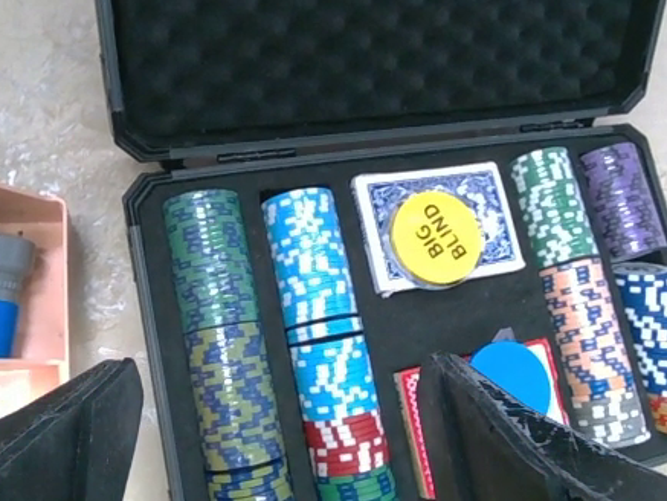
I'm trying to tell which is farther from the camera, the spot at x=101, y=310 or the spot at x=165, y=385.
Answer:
the spot at x=101, y=310
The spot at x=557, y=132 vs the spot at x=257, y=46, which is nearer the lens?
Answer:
the spot at x=257, y=46
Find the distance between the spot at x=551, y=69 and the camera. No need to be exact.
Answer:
420 mm
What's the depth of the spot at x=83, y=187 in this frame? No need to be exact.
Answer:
371 mm
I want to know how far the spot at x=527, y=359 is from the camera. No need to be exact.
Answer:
342 mm
